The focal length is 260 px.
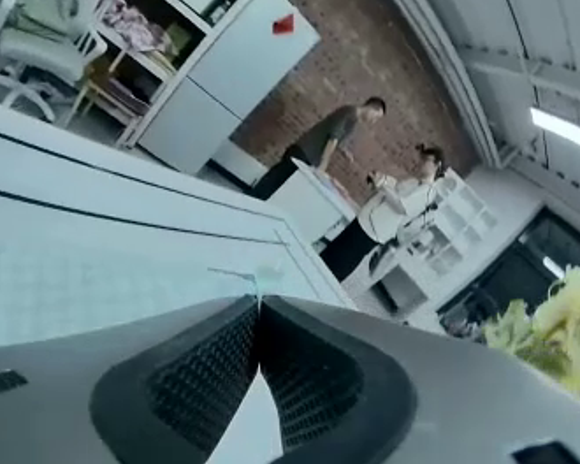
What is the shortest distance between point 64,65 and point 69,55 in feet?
0.391

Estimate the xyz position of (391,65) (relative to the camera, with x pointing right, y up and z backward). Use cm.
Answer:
(111.4, 167.9, -236.5)

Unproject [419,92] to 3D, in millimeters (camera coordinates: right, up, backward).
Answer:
(1532, 1522, -2640)

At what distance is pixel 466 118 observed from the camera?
2.922m

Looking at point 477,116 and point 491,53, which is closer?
point 491,53

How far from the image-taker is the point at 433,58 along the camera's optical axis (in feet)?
7.636

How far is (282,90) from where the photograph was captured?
7.457 feet

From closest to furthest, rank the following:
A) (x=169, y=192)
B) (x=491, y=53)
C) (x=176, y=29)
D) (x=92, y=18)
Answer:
(x=169, y=192) → (x=92, y=18) → (x=176, y=29) → (x=491, y=53)

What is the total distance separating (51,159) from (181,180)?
19.1 centimetres

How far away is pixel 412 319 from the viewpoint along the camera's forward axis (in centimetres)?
355.3

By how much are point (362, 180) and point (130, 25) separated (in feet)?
9.448

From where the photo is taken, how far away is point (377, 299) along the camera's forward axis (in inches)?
140.45

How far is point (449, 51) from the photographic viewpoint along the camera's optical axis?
201.0 centimetres

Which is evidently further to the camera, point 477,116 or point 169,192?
point 477,116

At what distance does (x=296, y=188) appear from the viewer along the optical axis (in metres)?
1.877

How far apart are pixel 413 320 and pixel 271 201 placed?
2800 mm

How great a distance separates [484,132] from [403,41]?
1.573 metres

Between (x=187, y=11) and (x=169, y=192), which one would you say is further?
(x=187, y=11)

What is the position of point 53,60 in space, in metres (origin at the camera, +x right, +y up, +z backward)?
(-1.152, 0.773, -0.813)

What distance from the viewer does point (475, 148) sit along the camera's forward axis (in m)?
3.410

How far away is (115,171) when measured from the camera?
0.883ft

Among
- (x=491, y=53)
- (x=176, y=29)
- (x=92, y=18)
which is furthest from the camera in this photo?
(x=491, y=53)

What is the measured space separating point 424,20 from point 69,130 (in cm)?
304.9
